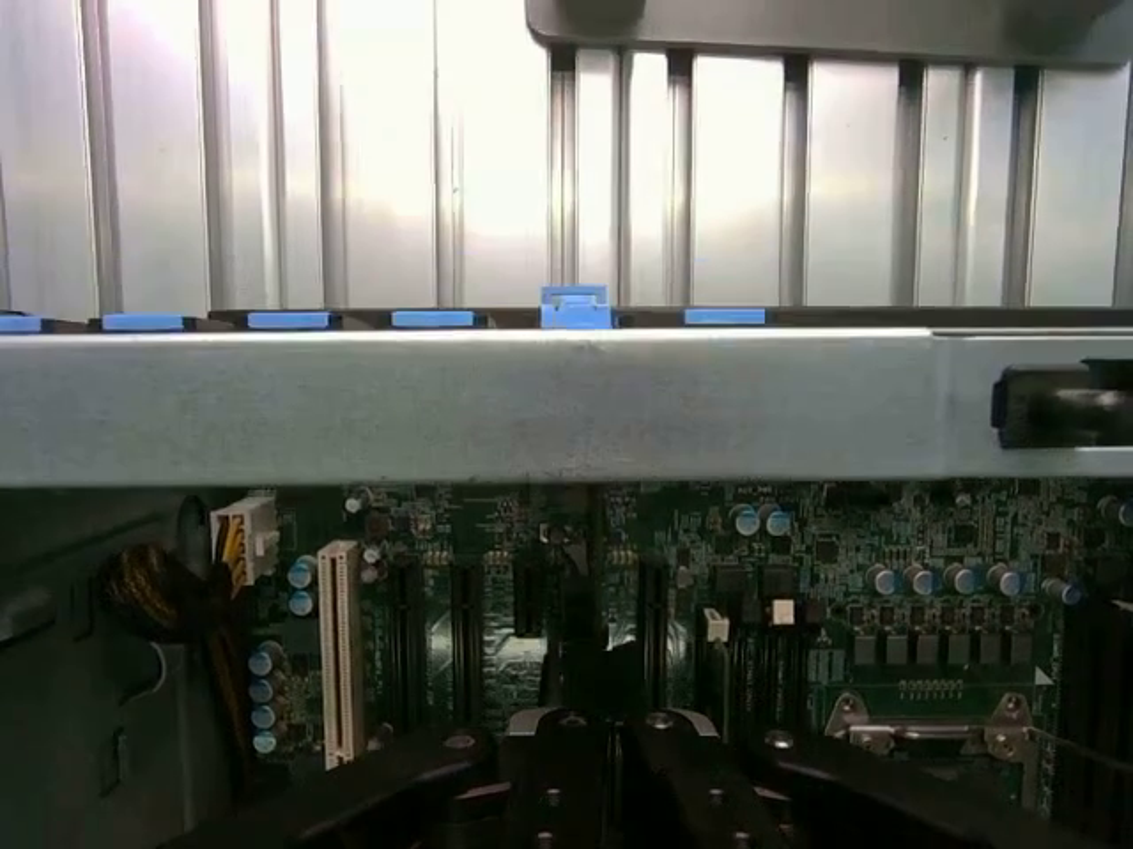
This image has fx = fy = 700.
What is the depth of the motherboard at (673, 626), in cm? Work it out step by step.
Actual span ≈ 27.5 cm
Endpoints: (248, 606), (1059, 645)
Apparent span = √((1059 - 248)² + (645 - 606)²) = 812 px
Depth = focal length × actual span / apparent span = 700 × 27.5 / 812 = 23.7 cm
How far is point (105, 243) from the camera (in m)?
0.238
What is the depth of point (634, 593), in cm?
23.2
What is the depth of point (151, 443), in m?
0.076
